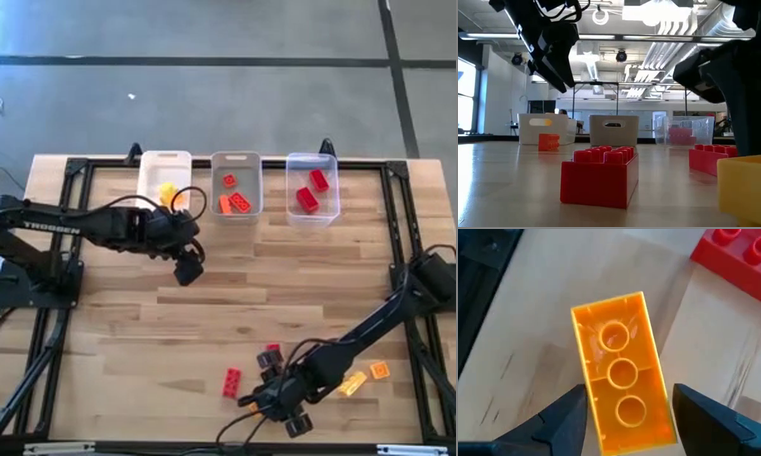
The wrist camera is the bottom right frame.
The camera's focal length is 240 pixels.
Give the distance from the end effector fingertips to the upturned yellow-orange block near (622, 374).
about 1.3 centimetres
